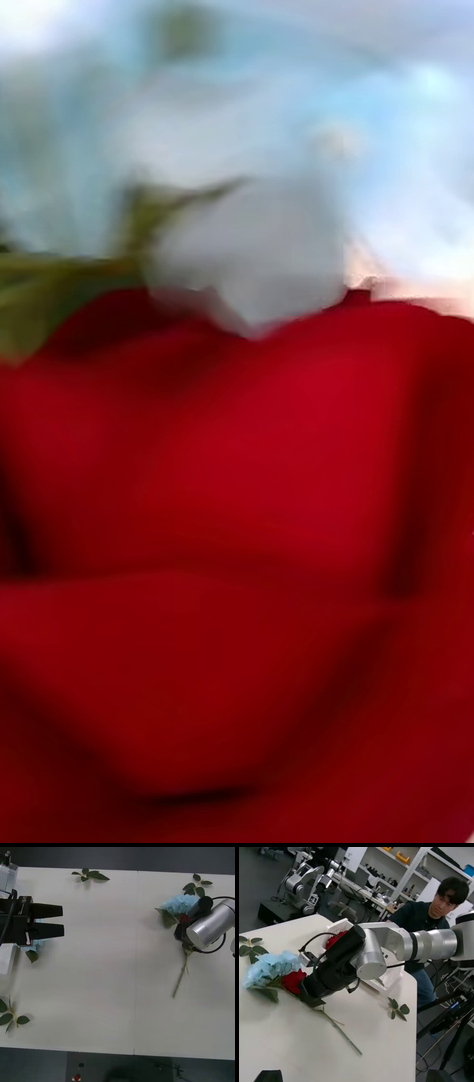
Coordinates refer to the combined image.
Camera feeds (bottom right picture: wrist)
measured distance the spot at column 427, row 985 to the blue flower near column 267, row 968 (meters): 1.40
depth reading for the spot at column 427, row 985 (meters): 1.62
closer one (the blue flower near column 267, row 968, the spot at column 441, row 1058): blue flower near column 267, row 968
the spot at column 395, row 974 z distance from camera (meters): 0.84
camera proximity the spot at column 352, row 882 vs the spot at column 397, row 1062: spot at column 397, row 1062
estimated depth of the spot at column 464, row 1049 (meters): 2.25
depth reading for the spot at column 326, row 911 (meters): 3.77
